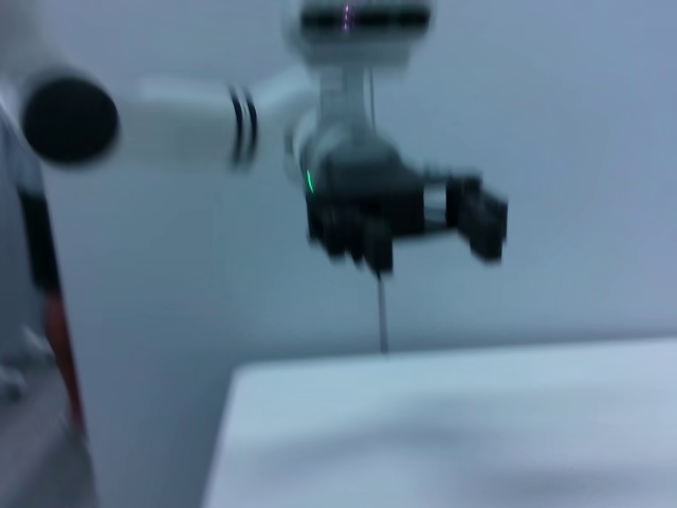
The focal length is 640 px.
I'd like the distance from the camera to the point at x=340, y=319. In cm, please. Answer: ~81.5 cm.
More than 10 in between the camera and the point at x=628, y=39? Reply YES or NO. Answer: YES.
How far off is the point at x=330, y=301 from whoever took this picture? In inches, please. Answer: ~31.9 in.
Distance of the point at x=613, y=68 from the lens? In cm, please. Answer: ~75.4 cm.
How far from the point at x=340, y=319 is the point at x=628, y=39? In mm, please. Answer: ~474 mm.
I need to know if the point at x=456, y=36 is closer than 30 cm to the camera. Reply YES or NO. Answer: NO.
